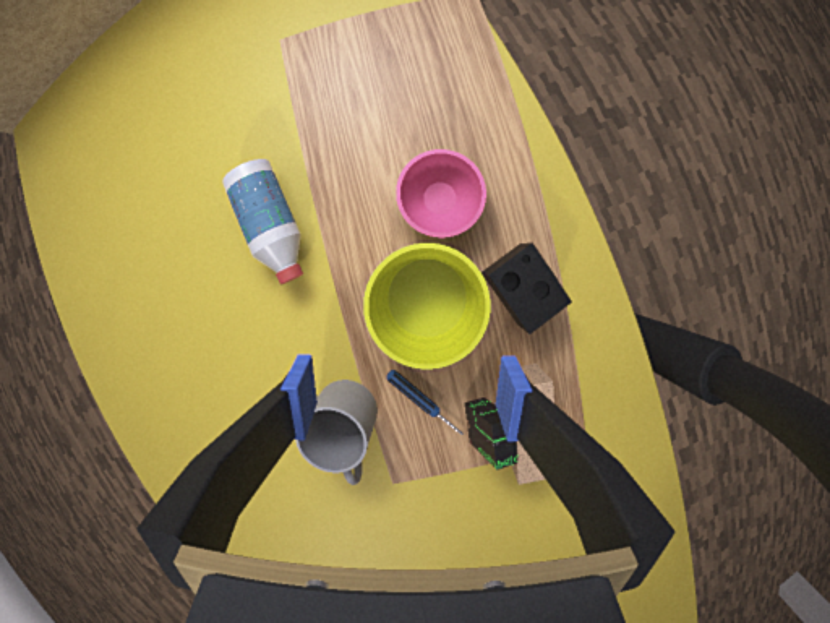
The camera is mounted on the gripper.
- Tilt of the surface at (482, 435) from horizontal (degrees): 73°
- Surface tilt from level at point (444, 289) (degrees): 0°
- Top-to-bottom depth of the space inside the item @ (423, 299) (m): 0.080 metres
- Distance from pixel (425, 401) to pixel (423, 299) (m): 0.122 metres
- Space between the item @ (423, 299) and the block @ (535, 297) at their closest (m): 0.009 metres
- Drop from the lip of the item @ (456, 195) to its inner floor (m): 0.044 metres
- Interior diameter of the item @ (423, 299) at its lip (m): 0.115 metres
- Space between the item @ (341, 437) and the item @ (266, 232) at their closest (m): 0.134 metres
